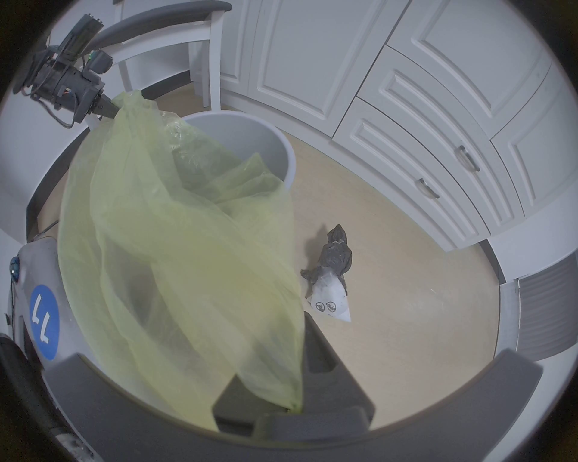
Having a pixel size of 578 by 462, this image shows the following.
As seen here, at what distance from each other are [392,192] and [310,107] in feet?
1.498

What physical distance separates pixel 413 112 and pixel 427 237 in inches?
22.21

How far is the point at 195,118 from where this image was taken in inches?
7.90

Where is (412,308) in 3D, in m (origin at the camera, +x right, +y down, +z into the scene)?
(0.443, 0.274, 0.433)

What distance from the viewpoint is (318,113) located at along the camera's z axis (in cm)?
46.6

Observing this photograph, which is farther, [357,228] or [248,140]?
[357,228]

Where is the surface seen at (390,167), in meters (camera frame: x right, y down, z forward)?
(0.370, -0.231, 0.482)

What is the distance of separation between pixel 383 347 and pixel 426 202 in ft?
1.799

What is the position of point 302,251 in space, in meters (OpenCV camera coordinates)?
(0.038, 0.054, 0.414)

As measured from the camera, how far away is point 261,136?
0.791 ft

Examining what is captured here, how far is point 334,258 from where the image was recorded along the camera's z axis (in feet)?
1.009

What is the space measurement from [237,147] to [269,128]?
0.084 metres

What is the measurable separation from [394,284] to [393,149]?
1.480 feet

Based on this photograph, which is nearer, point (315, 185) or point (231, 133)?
point (231, 133)

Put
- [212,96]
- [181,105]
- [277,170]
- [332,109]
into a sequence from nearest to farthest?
[277,170], [212,96], [332,109], [181,105]

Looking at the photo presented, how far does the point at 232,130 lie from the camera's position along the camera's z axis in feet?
0.793

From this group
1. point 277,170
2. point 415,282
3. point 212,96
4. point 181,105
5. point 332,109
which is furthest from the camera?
point 181,105

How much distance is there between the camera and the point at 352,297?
398 millimetres

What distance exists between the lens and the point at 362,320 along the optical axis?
0.377 meters

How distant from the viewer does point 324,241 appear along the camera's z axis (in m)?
0.443

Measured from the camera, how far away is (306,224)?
1.474 ft

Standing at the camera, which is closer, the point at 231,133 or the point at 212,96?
the point at 231,133

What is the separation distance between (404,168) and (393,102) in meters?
0.229
